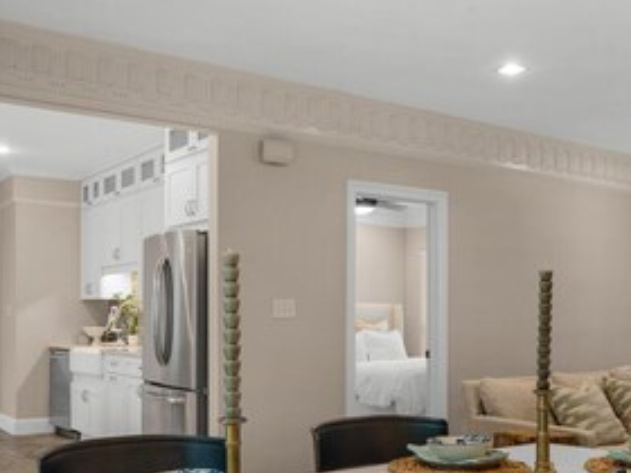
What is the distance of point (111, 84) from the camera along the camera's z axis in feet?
13.2

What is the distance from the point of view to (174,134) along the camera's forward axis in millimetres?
5000

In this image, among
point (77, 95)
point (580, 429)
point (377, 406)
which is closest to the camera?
point (77, 95)

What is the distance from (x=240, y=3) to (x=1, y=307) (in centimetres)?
540

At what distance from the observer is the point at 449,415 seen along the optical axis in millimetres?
5286

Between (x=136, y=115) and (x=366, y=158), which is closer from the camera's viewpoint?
(x=136, y=115)

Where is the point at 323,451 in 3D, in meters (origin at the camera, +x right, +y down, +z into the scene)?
(0.02, 0.61, 2.22)

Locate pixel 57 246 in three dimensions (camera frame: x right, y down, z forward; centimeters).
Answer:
(-250, 11, 775)

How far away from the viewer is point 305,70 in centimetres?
443

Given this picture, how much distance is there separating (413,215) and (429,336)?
3694 mm

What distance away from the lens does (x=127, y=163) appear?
699cm

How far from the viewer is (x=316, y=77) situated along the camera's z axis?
14.9ft

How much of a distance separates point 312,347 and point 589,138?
2798 mm

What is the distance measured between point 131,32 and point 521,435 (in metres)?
2.85

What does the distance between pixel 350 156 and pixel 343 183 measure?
19 cm

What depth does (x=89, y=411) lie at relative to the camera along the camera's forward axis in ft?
21.9

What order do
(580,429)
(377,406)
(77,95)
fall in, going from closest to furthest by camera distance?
(77,95) < (580,429) < (377,406)

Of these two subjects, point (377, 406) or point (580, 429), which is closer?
point (580, 429)

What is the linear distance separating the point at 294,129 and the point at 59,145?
8.40 feet

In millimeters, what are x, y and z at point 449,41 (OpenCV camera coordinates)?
(645, -927, 3930)

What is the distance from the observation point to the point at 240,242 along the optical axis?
438 centimetres

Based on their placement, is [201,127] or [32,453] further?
[32,453]

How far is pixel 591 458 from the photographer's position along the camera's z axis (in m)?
2.17
